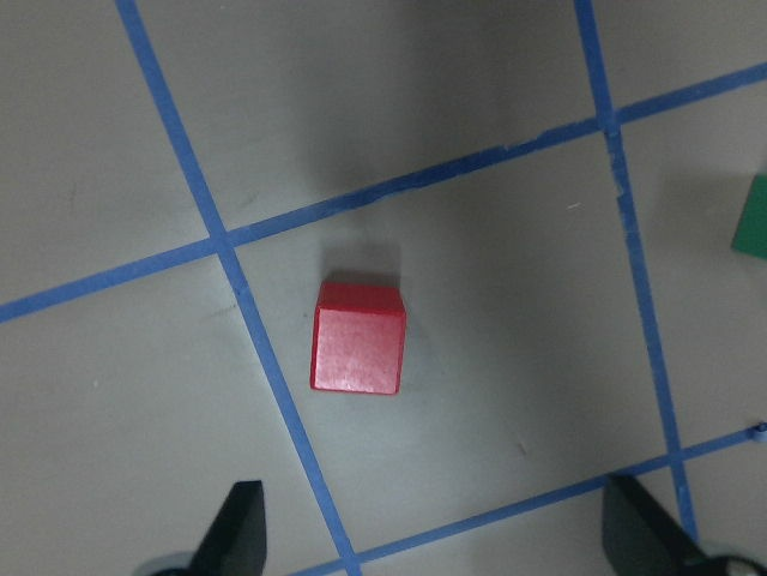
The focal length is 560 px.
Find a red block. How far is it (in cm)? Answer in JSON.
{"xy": [357, 345], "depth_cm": 31.3}
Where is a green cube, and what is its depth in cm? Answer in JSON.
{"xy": [749, 240], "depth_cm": 34.1}
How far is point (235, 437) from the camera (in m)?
0.384
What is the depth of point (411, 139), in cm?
32.7
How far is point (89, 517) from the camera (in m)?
0.396
